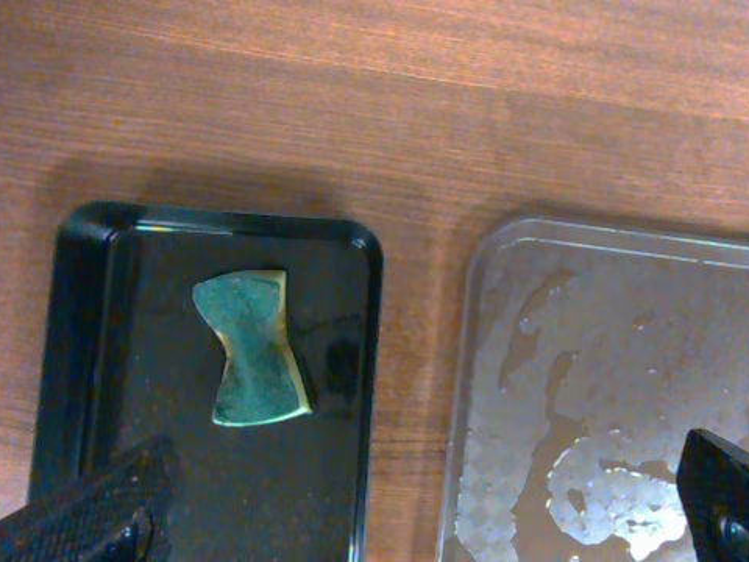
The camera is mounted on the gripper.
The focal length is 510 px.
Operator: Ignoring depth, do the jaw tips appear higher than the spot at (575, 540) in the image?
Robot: Yes.
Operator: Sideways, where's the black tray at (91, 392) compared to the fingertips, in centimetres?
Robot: Approximately 21.5 centimetres to the left.
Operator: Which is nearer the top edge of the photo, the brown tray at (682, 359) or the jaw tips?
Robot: The brown tray at (682, 359) is nearer the top of the photo than the jaw tips.
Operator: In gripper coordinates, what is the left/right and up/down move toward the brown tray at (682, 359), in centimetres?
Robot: Move the gripper 17.7 centimetres to the right and 13.5 centimetres down.
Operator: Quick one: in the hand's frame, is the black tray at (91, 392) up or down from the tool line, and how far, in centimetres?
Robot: The up/down offset of the black tray at (91, 392) from the tool axis, in the end effector's frame, is 12.9 centimetres down.
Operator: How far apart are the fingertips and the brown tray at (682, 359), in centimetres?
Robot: About 31.8 centimetres straight-line.
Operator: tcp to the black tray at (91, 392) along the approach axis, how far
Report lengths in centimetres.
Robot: Around 18.1 centimetres forward.
